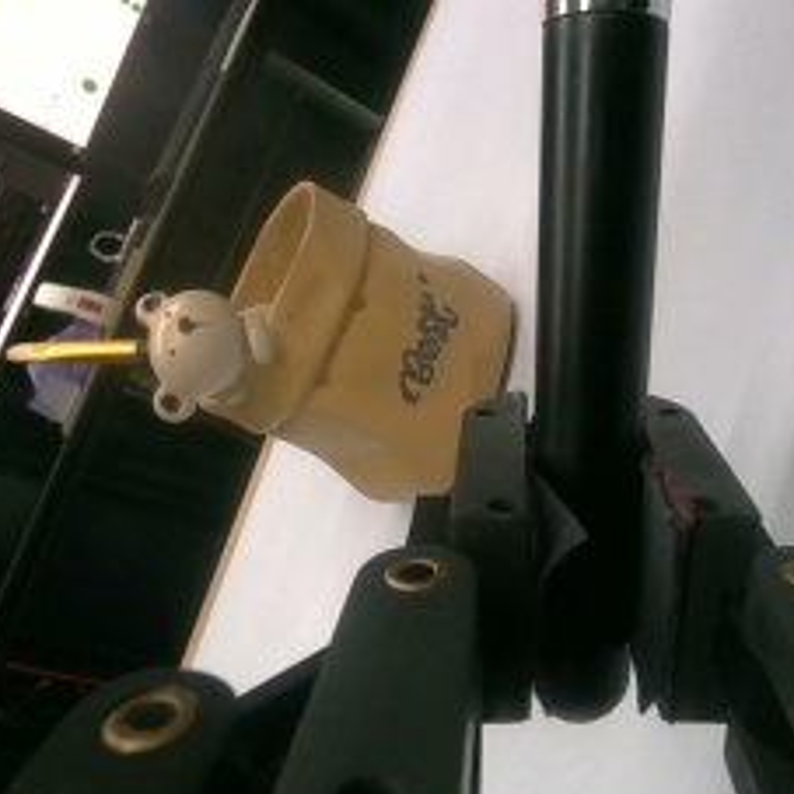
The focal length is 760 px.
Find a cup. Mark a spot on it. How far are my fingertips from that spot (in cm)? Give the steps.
Where the fingertips would meet: at (563, 471), depth ~ 11.4 cm
Cup: at (365, 369), depth ~ 21.6 cm
Forward = object depth - fingertip depth = 21.6 - 11.4 = 10.2 cm
Right of the fingertips ~ -4.7 cm
Down from the fingertips ~ -2.2 cm
Distance = sqrt(forward**2 + right**2 + down**2) = sqrt(10.2**2 + (-4.7)**2 + (-2.2)**2) = 11.4 cm
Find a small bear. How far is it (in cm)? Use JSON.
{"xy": [194, 348], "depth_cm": 19.1}
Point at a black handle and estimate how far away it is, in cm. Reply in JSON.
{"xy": [596, 264], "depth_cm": 8.2}
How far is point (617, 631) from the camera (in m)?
0.09
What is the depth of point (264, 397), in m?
0.21
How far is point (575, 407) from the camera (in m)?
0.09
